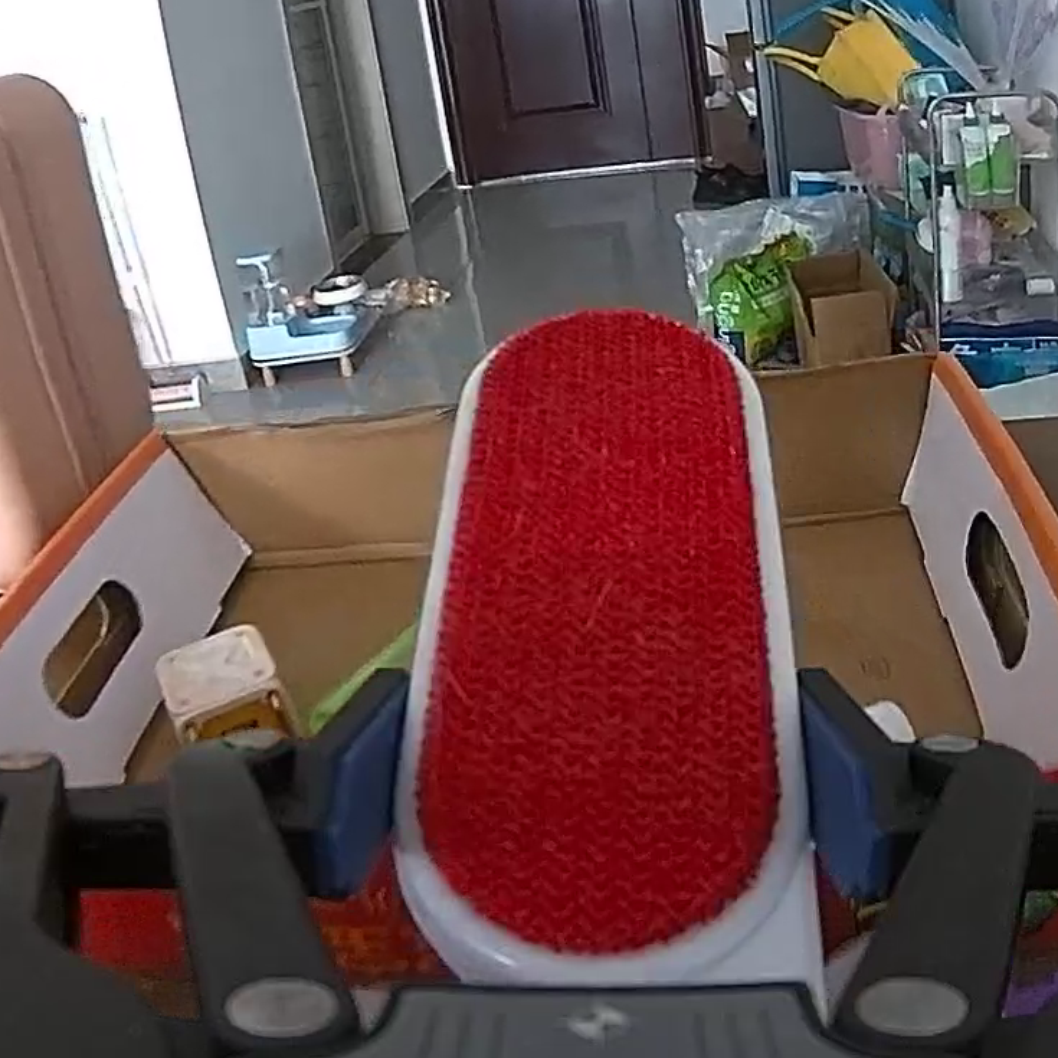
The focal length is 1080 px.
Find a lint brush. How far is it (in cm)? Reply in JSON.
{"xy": [600, 626], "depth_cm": 13.5}
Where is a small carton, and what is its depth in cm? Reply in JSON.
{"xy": [226, 684], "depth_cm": 33.0}
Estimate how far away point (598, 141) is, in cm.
462.9
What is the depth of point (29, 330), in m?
0.434
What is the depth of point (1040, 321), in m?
1.838
